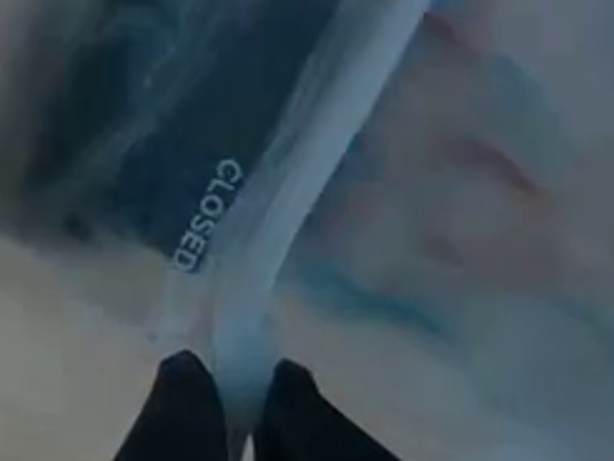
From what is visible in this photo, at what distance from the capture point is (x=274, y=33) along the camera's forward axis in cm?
21.0

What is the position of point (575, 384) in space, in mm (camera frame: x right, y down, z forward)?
(56, 33, 187)

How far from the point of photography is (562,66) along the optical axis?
18.9 cm

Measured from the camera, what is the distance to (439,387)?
0.20 meters

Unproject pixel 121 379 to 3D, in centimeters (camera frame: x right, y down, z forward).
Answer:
(-4.9, 4.0, 21.0)

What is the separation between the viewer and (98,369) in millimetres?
211

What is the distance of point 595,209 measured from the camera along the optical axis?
7.34 inches

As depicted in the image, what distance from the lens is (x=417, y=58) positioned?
7.79 inches

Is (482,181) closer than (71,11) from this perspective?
Yes

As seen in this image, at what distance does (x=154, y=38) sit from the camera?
21.6 cm

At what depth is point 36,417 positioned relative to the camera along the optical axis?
8.34 inches

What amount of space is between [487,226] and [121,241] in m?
0.09

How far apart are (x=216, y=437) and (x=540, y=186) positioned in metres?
0.13

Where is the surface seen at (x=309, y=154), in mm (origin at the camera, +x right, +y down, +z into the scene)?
(0, -18, 203)

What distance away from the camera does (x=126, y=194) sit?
0.21 metres

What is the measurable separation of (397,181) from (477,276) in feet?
0.09

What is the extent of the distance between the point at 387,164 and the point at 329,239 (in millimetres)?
22

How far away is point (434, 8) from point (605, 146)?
0.05 m

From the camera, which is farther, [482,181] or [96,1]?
[96,1]

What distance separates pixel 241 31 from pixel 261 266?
0.200ft
